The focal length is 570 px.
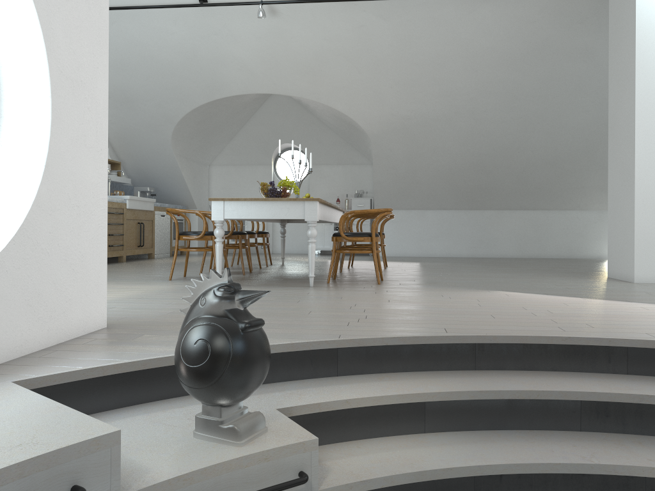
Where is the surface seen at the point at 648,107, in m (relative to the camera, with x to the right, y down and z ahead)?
(3.23, -1.22, 5.70)

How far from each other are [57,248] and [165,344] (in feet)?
2.11

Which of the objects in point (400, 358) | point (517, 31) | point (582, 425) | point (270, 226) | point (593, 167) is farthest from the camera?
point (270, 226)

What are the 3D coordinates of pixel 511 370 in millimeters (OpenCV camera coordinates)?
(910, 703, 2806)

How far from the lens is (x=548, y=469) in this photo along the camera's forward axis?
2114 mm

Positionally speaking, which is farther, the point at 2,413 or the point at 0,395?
the point at 0,395

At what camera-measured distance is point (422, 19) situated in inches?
302

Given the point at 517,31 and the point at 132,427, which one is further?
the point at 517,31

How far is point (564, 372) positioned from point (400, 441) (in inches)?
38.9

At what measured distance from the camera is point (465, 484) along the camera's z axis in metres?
2.08

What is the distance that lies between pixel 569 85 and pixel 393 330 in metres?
6.88

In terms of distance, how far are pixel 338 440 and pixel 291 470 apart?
50 cm

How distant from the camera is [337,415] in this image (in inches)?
90.5

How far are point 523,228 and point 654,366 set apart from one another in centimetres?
837

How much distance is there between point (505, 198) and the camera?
10.5 metres

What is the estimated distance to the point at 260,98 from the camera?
10.4 m

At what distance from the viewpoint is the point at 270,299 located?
4.18 meters

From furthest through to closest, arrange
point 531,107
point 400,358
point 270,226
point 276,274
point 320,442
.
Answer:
point 270,226 → point 531,107 → point 276,274 → point 400,358 → point 320,442

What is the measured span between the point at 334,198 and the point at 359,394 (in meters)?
9.59

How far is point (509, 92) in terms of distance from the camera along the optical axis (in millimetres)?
8564

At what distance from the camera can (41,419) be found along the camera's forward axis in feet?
5.05

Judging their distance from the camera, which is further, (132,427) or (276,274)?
(276,274)

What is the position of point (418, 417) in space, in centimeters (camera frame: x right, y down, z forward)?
(38, 80, 241)
